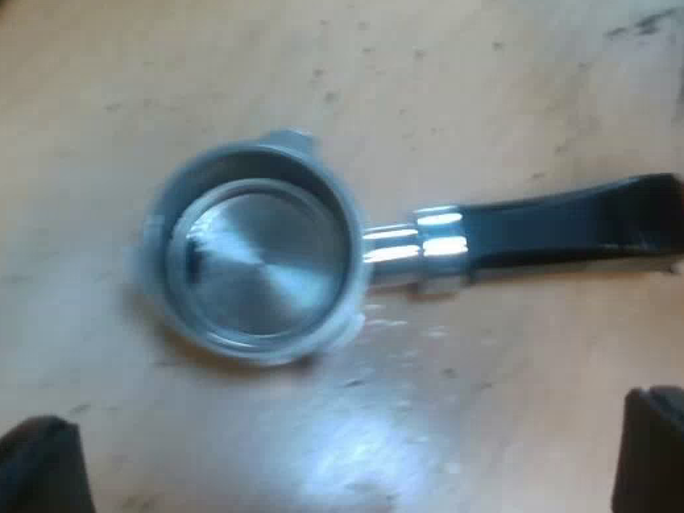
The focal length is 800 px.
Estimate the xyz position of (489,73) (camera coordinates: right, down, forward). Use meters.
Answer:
(0.051, -0.064, 0.283)

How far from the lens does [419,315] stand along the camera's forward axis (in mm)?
250

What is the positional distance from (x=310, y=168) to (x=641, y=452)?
0.416ft

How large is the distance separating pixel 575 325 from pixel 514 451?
1.80 inches

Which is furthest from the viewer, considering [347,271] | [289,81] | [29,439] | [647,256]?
[289,81]

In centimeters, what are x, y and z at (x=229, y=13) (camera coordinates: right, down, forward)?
(-3.8, -8.3, 27.7)

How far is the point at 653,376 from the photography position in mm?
252

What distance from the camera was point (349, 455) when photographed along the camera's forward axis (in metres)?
0.233

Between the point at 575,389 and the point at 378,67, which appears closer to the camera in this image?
the point at 575,389

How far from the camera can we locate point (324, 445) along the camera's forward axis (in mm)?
233

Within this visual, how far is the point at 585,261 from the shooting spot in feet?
0.791

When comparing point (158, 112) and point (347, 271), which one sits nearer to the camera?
point (347, 271)

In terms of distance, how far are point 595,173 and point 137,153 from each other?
0.152m

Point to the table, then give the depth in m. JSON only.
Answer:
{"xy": [444, 65], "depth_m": 0.282}

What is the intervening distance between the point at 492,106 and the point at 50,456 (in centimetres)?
21.1

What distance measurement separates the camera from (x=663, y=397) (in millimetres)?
111

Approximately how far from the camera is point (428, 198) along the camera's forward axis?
0.264m

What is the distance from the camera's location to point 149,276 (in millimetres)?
208

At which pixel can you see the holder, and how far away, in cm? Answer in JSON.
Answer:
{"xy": [253, 252], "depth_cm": 22.3}
